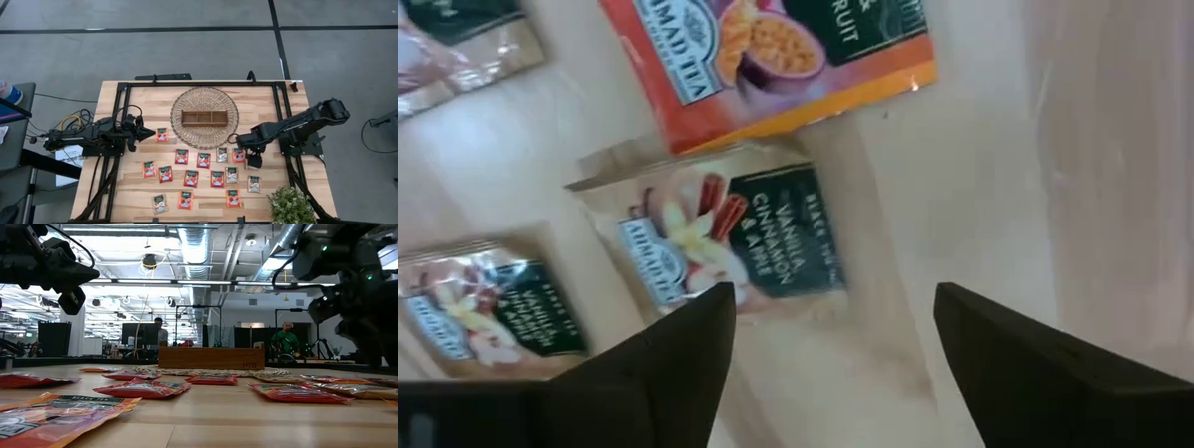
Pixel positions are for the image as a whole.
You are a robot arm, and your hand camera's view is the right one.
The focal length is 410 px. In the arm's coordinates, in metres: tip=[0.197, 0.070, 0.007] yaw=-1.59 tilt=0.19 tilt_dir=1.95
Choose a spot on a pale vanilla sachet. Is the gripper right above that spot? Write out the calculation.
Pale vanilla sachet: at (720, 243)
Where the gripper would land: (842, 253)
Offset right in the image ~ -0.041 m
Offset up in the image ~ 0.000 m
Image right, in the arm's axes = (cos(yaw), sin(yaw)) = (cos(-1.59), sin(-1.59)) = (-0.019, -1.000)
Image up, in the arm's axes = (-sin(yaw), cos(yaw)) = (1.000, -0.019)
Move = offset right * image right + offset up * image up = -0.041 * (-0.019, -1.000) + 0.000 * (1.000, -0.019) = (0.001, 0.041) m
Goal = tip + move = (0.197, 0.070) + (0.001, 0.041) = (0.198, 0.111) m
Distance to move = sqrt(0.001**2 + 0.041**2) = 0.041 m
Lined up (within 0.02 m)? 0.041 >= 0.02, so no
